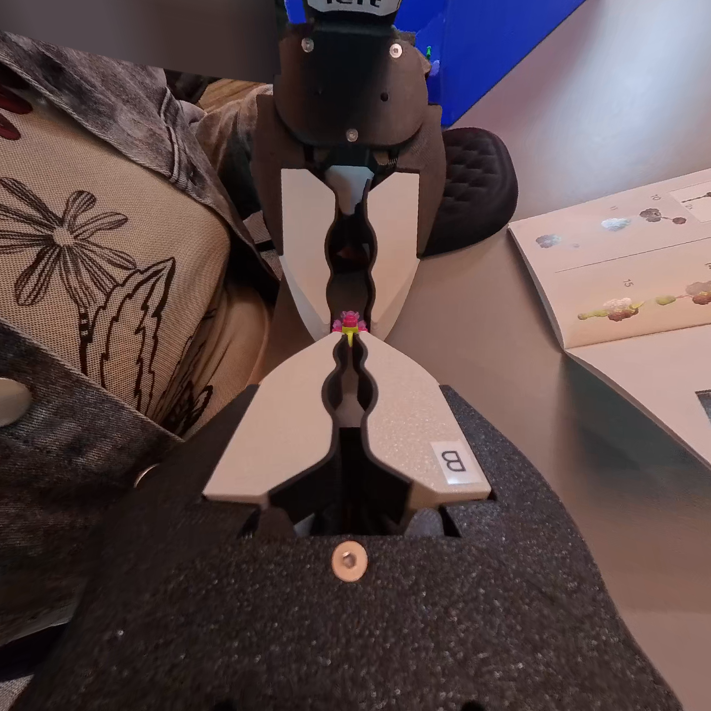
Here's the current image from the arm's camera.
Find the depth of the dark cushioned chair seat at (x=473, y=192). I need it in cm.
Close to 20.8 centimetres.

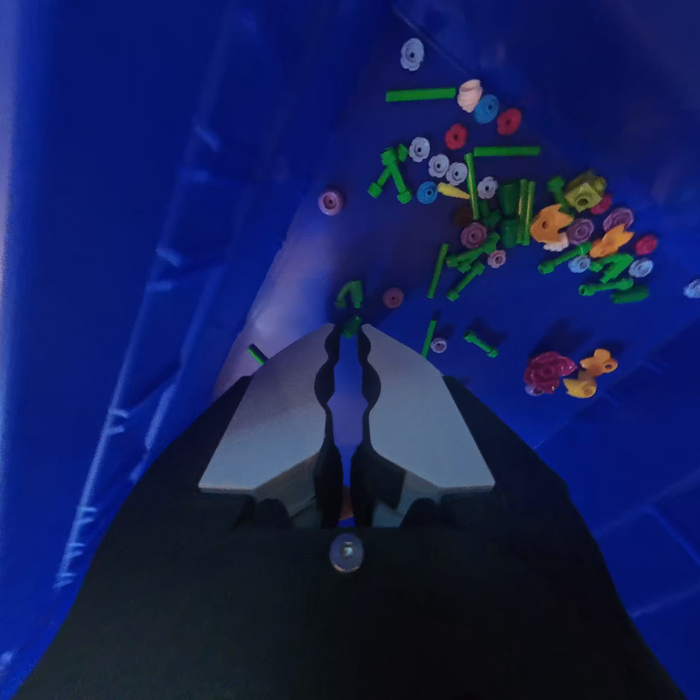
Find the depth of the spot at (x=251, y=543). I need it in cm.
Close to 5.0 centimetres.

